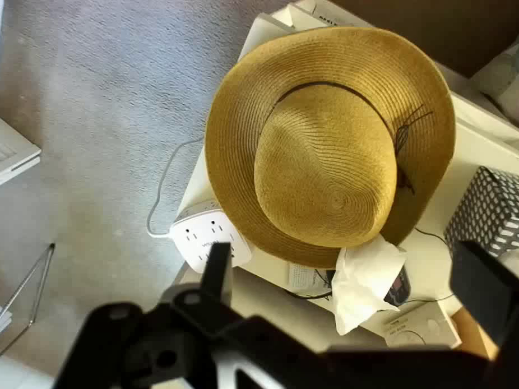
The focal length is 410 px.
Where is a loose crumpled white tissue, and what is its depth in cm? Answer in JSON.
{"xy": [368, 280], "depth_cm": 52.5}
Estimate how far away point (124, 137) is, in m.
1.34
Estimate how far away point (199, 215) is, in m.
0.58
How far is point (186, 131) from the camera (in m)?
1.29
